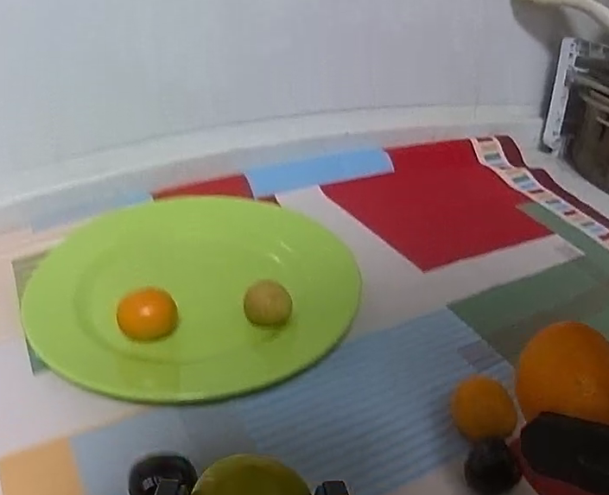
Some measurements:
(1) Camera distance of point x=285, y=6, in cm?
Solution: Its depth is about 43.7 centimetres.
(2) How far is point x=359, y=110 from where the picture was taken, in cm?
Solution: Estimated at 53.2 centimetres.
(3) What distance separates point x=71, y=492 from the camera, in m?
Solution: 0.209 metres, roughly.
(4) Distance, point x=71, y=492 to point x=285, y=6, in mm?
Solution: Around 409 millimetres, point to point.
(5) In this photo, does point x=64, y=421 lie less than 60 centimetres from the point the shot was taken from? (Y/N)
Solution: Y
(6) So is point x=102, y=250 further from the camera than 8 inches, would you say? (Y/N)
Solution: Y
